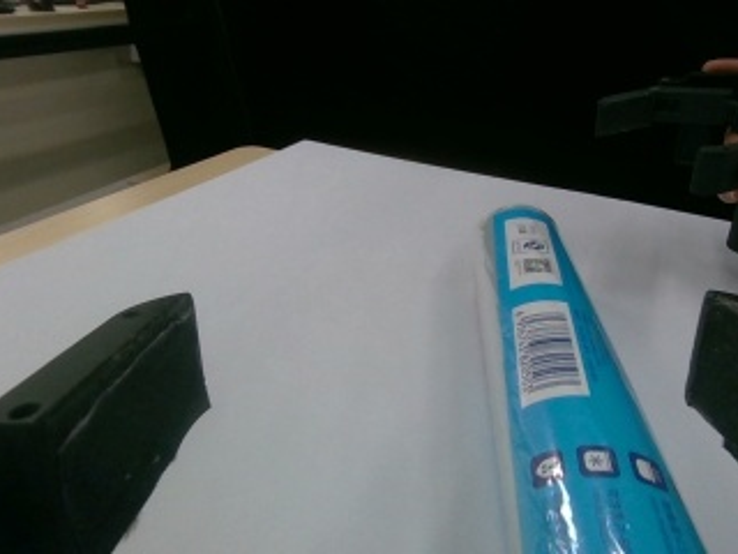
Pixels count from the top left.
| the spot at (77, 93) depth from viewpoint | 144.2 cm |
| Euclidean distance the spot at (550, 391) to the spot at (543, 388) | 0.3 cm |
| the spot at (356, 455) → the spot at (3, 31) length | 139.5 cm |
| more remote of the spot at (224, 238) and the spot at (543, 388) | The spot at (224, 238) |
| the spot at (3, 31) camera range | 116.5 cm |
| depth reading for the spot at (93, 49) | 144.1 cm |
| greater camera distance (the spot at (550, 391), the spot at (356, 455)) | The spot at (356, 455) |
